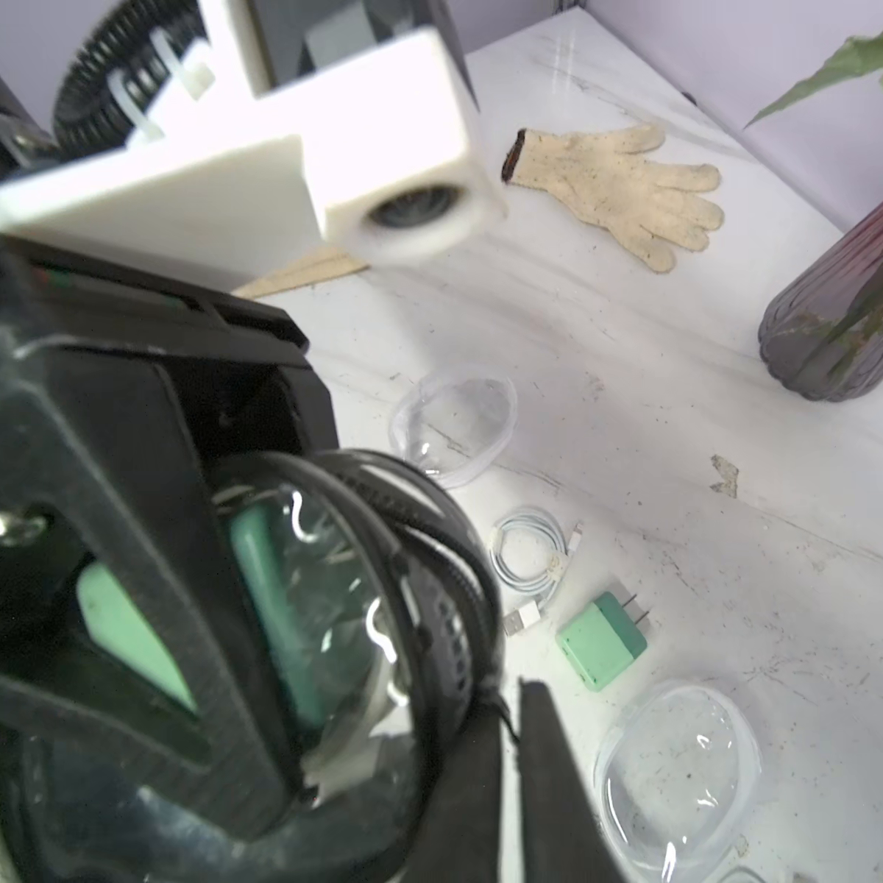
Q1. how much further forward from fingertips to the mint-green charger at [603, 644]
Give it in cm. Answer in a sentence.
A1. Only counting the approach direction, the mint-green charger at [603, 644] is forward of the fingertip plane by 16.5 centimeters.

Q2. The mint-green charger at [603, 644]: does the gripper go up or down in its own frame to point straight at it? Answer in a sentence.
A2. For pointing at the mint-green charger at [603, 644], the required vertical shift in the tool frame is down.

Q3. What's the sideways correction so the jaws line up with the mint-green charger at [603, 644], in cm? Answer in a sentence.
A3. To be in line with the mint-green charger at [603, 644], the fingertips should slide 6.1 centimeters right.

